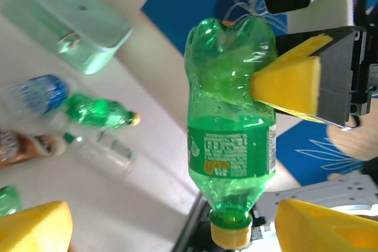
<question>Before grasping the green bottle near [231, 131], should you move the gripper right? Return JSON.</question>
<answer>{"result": true}</answer>
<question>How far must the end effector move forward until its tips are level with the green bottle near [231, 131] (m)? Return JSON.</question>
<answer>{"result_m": 0.072}</answer>
